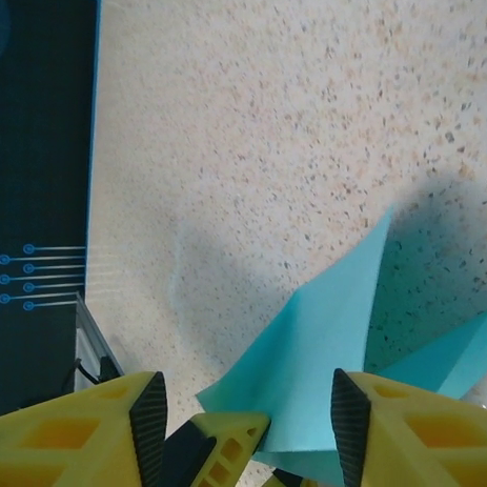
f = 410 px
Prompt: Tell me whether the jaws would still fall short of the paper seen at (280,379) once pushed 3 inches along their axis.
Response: Yep.

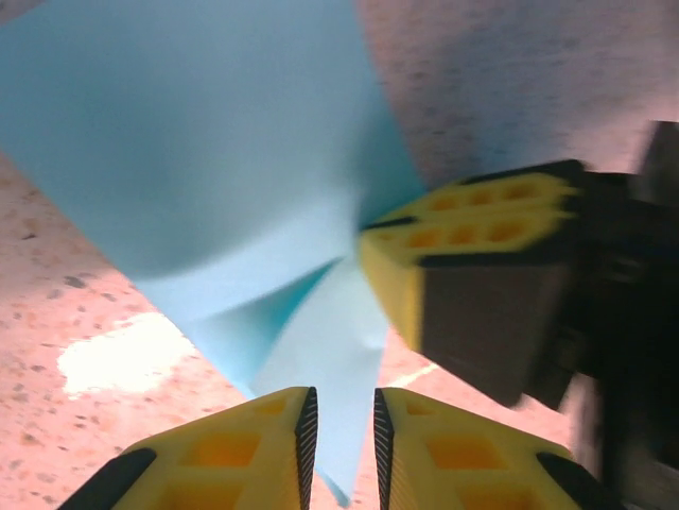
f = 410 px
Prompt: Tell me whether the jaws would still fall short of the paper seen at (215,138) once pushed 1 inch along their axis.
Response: Yep.

